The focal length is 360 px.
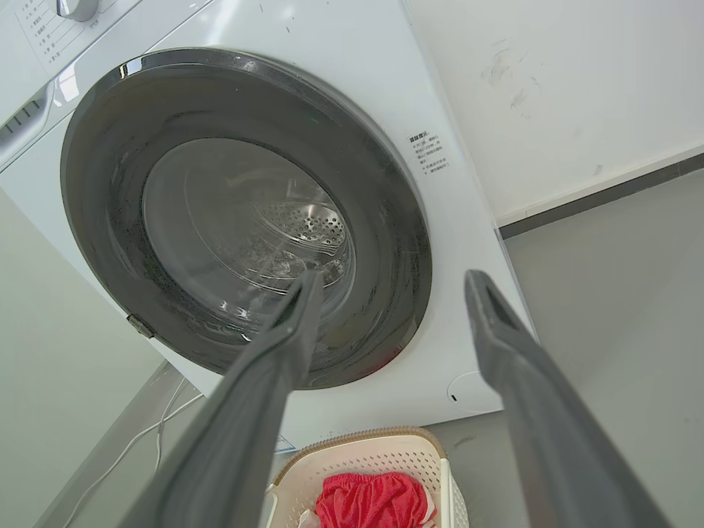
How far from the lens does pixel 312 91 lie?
13.50 inches

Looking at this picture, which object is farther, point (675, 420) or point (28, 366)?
point (28, 366)

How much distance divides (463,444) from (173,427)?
990 mm

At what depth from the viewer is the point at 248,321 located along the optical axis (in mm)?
618

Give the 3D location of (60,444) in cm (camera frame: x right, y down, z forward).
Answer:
(-88.7, 54.9, 115.7)

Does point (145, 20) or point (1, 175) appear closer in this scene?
point (145, 20)

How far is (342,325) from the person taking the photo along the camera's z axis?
53.1 cm

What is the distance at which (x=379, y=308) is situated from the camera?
1.593 ft

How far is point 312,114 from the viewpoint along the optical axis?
0.35 m

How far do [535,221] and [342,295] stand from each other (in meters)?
0.77

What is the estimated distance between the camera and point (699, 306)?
598 millimetres

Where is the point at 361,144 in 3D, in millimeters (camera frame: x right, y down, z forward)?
(9, -117, 357)

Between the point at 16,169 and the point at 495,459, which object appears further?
the point at 495,459

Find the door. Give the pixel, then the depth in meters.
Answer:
(104, 219), 0.507 meters

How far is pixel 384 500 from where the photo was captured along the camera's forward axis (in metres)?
0.55

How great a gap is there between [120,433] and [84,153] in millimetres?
1211

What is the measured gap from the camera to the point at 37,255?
1224mm

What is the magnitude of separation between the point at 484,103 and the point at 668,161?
0.52 m
